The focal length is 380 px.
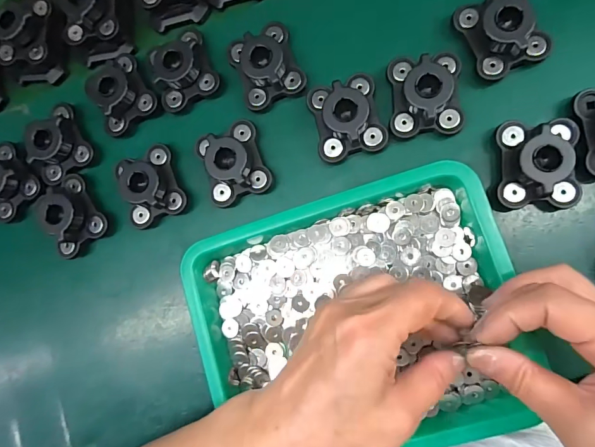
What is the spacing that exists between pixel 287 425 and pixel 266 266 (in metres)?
0.123

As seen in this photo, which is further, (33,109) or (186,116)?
(33,109)

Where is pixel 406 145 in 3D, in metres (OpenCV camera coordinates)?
(0.081, -0.058, 0.280)

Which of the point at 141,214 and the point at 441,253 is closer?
the point at 441,253

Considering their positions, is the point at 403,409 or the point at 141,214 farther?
the point at 141,214

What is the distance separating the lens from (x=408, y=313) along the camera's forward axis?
0.177 m

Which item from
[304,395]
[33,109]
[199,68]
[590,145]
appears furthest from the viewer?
[33,109]

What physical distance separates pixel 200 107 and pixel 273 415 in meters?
0.237

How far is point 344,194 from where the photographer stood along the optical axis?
263 mm

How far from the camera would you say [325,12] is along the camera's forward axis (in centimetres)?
30.5

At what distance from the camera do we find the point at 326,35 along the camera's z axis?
30.4cm

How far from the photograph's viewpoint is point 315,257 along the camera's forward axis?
10.83 inches

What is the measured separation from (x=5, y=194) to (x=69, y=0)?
0.169 m

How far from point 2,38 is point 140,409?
327mm

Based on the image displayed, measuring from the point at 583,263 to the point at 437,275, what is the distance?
9.8cm

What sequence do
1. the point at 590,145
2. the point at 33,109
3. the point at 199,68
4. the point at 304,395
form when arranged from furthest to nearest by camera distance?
1. the point at 33,109
2. the point at 199,68
3. the point at 590,145
4. the point at 304,395

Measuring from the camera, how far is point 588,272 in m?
0.254

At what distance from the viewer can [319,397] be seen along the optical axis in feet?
0.571

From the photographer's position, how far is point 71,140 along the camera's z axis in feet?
1.036

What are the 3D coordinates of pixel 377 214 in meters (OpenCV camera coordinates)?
(0.058, -0.006, 0.270)

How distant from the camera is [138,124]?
1.030 feet

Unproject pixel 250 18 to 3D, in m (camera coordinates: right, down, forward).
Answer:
(-0.039, -0.170, 0.313)

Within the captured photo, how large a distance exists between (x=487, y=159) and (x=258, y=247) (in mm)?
177
